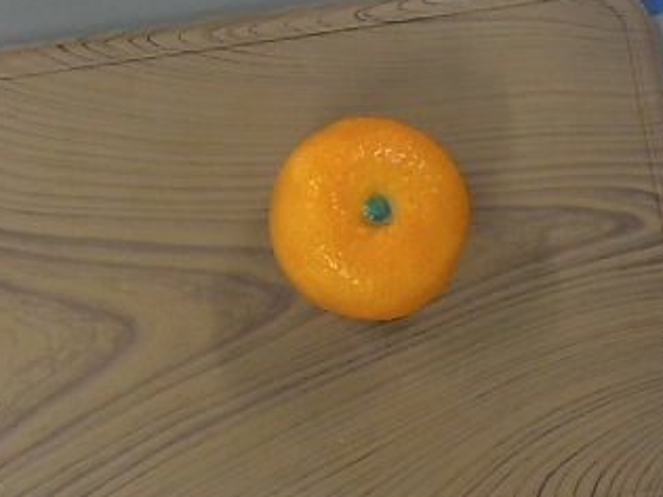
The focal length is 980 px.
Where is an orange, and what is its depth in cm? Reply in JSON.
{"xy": [369, 213], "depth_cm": 32.1}
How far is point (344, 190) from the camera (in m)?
0.323
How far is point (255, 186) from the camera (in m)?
0.374
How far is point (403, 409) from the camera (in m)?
0.369
